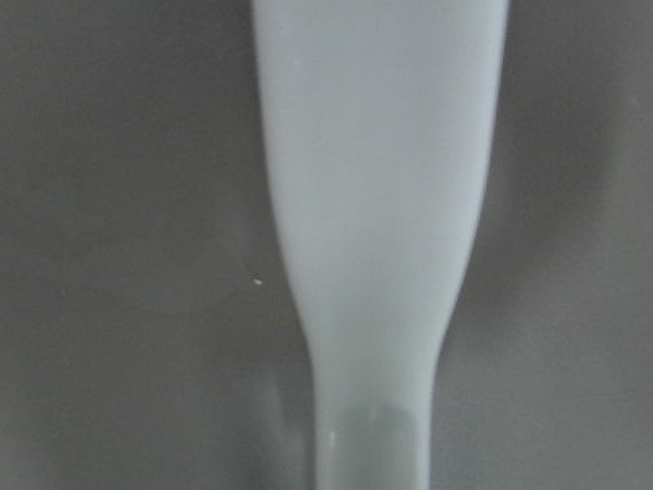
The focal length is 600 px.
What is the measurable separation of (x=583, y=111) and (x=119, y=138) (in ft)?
0.389

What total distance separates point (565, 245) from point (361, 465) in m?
0.082

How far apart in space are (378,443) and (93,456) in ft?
0.325

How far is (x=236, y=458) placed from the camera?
19.5 cm

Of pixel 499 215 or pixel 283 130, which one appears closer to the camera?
pixel 283 130

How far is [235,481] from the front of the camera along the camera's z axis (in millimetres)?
199

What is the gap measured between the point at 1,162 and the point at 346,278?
94mm

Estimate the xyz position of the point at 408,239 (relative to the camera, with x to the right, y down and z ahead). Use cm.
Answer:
(1.9, -0.1, 13.9)

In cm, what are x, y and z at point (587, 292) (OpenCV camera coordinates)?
(7.6, 1.4, 17.6)

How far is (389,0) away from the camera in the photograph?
12.4cm

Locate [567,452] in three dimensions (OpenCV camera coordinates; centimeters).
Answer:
(8.0, 6.9, 20.0)

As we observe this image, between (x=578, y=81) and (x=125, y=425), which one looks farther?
(x=125, y=425)

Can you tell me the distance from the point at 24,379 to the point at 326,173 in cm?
11.7

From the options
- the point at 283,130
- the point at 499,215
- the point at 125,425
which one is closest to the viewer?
the point at 283,130

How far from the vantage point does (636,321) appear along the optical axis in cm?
18.1

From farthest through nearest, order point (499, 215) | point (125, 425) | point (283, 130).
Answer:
1. point (125, 425)
2. point (499, 215)
3. point (283, 130)

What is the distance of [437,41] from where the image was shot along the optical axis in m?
0.129

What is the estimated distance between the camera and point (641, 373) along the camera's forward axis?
189 millimetres

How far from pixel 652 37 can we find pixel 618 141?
0.085 ft

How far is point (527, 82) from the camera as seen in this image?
15.2 centimetres

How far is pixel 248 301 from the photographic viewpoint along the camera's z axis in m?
0.173

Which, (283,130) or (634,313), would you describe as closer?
(283,130)

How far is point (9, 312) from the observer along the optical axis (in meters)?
0.171
